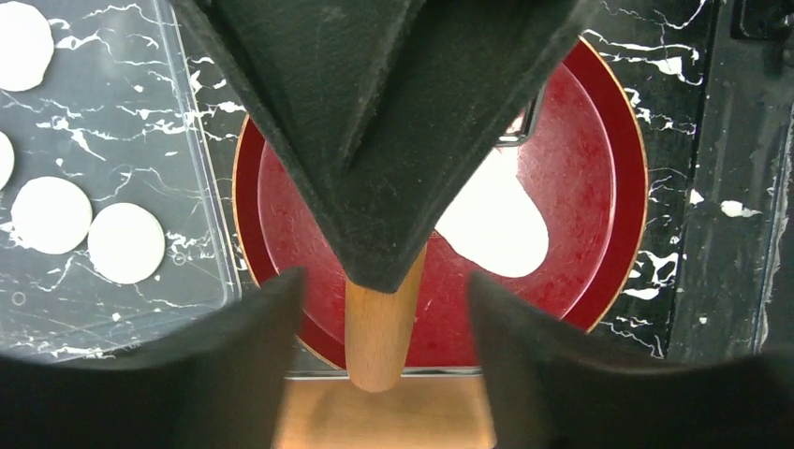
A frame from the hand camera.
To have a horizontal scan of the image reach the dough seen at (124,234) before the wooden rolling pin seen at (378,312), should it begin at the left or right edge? Left.
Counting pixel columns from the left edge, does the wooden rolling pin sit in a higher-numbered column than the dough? Yes.
